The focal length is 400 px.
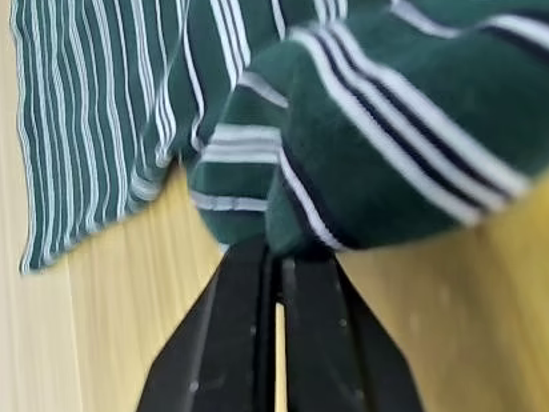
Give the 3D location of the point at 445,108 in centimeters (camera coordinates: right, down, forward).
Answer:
(3.2, -1.8, 7.5)

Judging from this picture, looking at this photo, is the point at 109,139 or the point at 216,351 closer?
the point at 216,351

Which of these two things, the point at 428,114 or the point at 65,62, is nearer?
the point at 428,114

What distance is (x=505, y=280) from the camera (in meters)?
0.087

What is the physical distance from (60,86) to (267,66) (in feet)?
0.656

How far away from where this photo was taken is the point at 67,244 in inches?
9.46

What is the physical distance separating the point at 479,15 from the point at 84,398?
25.2 cm

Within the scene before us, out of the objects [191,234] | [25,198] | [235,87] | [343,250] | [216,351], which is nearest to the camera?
[216,351]

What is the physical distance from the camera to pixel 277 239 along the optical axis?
0.080m

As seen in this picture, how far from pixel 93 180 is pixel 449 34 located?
195mm

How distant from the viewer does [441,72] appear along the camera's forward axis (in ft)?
0.248

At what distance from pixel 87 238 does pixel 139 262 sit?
0.057 metres

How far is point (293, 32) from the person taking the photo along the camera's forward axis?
0.354 ft

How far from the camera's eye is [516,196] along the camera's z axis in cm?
7.8

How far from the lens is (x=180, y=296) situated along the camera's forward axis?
16.9 cm

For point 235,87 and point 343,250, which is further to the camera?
point 235,87

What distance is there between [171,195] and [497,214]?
129 millimetres

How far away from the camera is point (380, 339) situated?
0.063 metres

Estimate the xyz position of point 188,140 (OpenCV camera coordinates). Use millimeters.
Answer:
(-34, -26, 156)

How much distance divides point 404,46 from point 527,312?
0.061 meters

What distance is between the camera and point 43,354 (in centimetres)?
26.6

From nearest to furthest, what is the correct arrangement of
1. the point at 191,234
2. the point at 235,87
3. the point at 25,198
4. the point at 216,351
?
the point at 216,351
the point at 235,87
the point at 191,234
the point at 25,198

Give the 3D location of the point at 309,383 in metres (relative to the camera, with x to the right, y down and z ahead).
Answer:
(0.005, 0.025, 0.057)
